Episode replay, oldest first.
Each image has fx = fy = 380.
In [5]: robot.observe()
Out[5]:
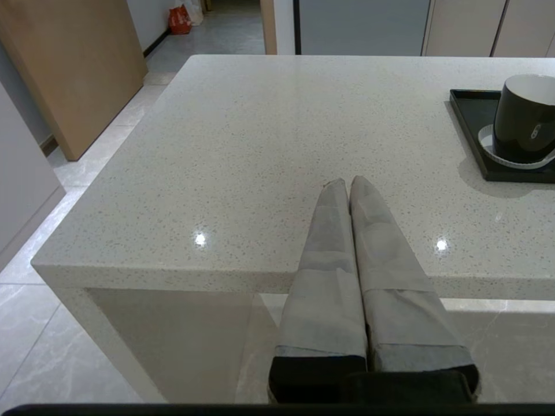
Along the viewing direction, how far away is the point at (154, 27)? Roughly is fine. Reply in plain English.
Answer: The camera is 330 cm from the point at (154, 27).
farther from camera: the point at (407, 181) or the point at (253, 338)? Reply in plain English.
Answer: The point at (253, 338), by depth.
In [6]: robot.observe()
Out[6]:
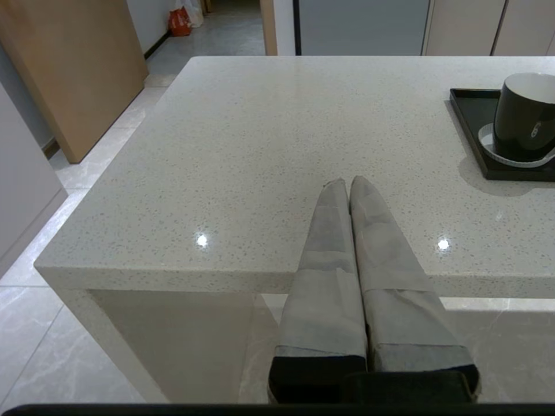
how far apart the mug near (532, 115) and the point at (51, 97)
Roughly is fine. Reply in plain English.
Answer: Around 192 cm, point to point.
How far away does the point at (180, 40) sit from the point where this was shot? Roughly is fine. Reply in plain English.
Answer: Around 352 cm.
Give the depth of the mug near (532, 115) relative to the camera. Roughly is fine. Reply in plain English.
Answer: It's 41 cm away.
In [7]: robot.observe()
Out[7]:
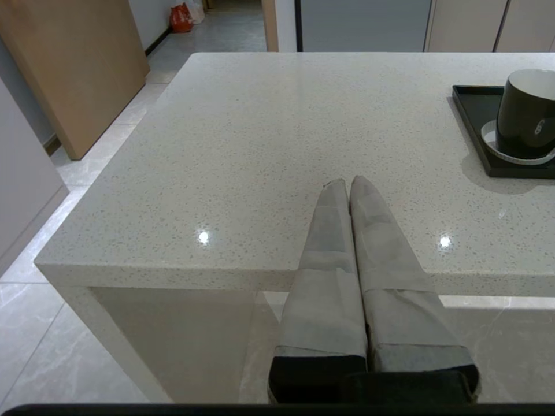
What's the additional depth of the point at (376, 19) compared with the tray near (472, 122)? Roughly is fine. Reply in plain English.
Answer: That's about 119 cm.
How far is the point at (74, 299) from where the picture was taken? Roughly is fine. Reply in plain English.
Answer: Somewhere near 44 cm.
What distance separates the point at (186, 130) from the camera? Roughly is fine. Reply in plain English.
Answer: The point at (186, 130) sits about 58 cm away.
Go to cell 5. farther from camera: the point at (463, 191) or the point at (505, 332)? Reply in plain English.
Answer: It would be the point at (505, 332).
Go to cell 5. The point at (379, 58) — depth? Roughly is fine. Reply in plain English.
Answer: Estimated at 79 cm.
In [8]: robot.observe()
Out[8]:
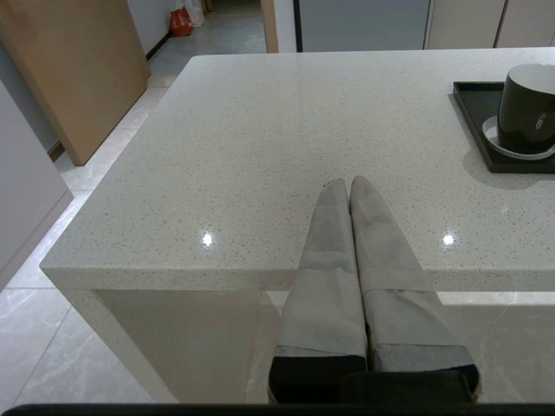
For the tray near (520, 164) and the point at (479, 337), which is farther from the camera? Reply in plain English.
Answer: the point at (479, 337)
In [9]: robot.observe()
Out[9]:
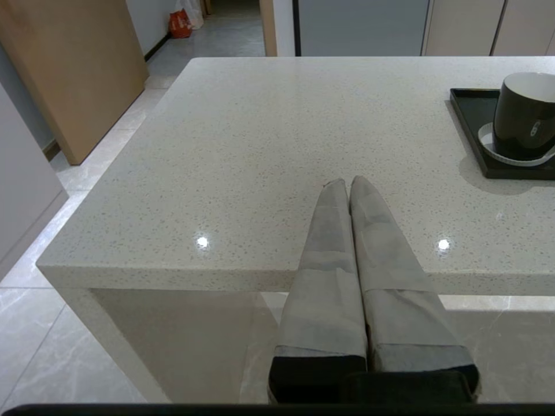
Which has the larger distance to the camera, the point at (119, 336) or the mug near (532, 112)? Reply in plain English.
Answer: I'd go with the point at (119, 336).
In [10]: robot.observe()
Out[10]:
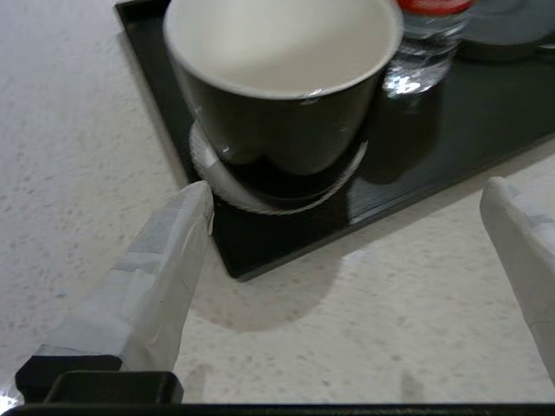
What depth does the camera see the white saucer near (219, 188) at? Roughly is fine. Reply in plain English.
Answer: About 21 cm.
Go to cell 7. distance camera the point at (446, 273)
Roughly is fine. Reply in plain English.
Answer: Looks like 35 cm.
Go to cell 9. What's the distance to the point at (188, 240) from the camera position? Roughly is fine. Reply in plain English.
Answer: It's 41 cm away.
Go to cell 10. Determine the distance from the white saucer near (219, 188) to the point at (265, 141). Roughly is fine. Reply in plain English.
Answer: Close to 7 cm.
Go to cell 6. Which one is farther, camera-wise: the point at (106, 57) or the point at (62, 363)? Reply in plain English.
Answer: The point at (106, 57) sits farther back.
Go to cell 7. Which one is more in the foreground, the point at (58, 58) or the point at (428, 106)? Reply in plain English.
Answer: The point at (428, 106) sits closer.
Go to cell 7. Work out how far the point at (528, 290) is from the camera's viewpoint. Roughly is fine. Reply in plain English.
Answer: 36 cm from the camera.
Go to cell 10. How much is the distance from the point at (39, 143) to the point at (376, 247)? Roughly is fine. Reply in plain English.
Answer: Straight line: 23 cm.
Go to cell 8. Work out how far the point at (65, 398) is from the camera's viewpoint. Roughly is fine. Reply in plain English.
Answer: Close to 109 cm.
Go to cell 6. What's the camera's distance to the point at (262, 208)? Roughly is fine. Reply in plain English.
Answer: Depth: 45 cm.
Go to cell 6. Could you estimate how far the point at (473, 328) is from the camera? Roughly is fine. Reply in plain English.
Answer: Depth: 112 cm.
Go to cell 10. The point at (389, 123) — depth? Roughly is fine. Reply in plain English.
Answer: Depth: 26 cm.
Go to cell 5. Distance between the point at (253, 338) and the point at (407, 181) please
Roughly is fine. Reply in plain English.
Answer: I'd say 92 cm.
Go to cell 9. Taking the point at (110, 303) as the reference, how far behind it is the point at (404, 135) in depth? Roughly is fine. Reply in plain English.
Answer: My estimate is 11 cm.
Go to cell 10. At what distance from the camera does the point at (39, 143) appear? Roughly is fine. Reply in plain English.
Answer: I'd say 27 cm.
